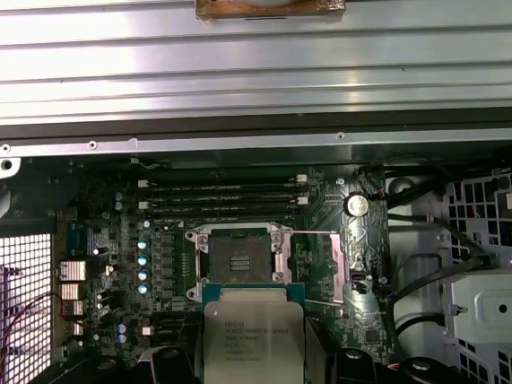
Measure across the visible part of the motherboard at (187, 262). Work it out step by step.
Real size ≈ 30.2 cm
Edge pixels: (59, 263), (388, 261)
Size in pixels = √((388 − 59)² + (263 − 261)²) = 329 px
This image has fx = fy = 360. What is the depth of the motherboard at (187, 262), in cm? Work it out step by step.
Distance from the camera = focal length × real size / size in pixels = 360 × 30.2 / 329 = 33.0 cm
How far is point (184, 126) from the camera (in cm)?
19.6
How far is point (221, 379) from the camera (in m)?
0.151
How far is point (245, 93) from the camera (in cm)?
37.3
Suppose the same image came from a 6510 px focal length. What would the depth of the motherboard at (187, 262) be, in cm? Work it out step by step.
Distance from the camera = focal length × real size / size in pixels = 6510 × 30.2 / 329 = 597.6 cm
